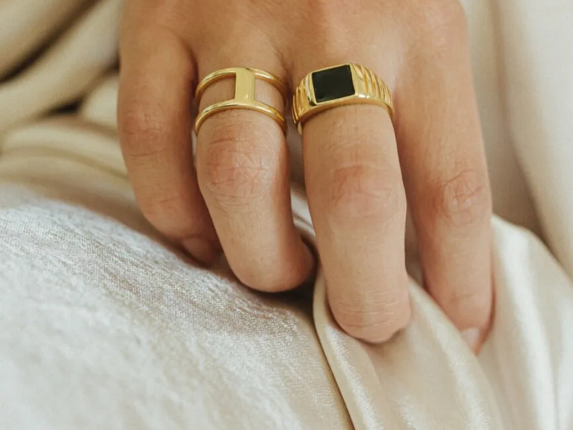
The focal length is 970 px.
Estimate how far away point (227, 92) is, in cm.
21.0
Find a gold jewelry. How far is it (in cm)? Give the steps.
Location: (338, 92)
Edge pixels: (292, 100), (384, 83)
Apparent span = sqrt((384 - 292)^2 + (100 - 83)^2) = 94 px
True span ≈ 2.0 cm
Distance = focal length * true span / apparent span = 970 * 2.0 / 94 = 20.6 cm
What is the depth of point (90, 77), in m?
0.271
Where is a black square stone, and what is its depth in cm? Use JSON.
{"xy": [332, 83], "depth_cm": 20.6}
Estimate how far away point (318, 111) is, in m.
0.205
